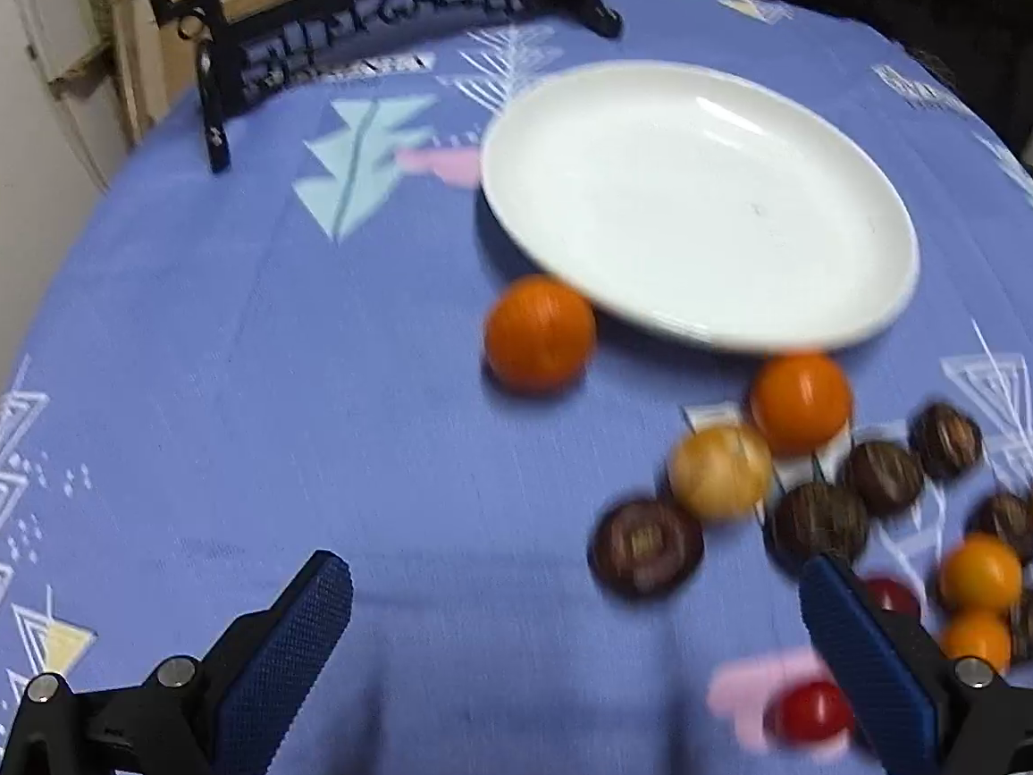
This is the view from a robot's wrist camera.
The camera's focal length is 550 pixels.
**Question:** the small orange at <539, 338> how wide
(Unit: cm) Roughly is fine. Digits only.
**Answer:** 4

**Question:** What's the grasp width for the dark brown round fruit at <649, 543>, in cm? Roughly is fine. Digits only.
**Answer:** 4

**Question:** The small red tomato at <812, 713> — depth, in cm? Roughly is fine. Digits only.
**Answer:** 15

